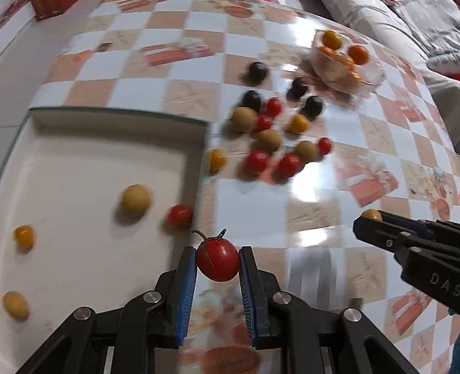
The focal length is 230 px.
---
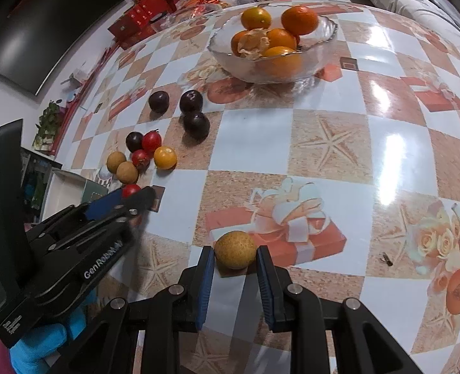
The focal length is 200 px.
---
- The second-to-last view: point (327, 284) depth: 8in.
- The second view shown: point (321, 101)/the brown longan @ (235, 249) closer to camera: The brown longan @ (235, 249).
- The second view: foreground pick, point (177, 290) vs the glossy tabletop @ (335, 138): Point (177, 290).
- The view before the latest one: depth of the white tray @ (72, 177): 8in.
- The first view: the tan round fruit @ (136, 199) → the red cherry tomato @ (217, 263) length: 4in.
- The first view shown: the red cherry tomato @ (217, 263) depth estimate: 4in.
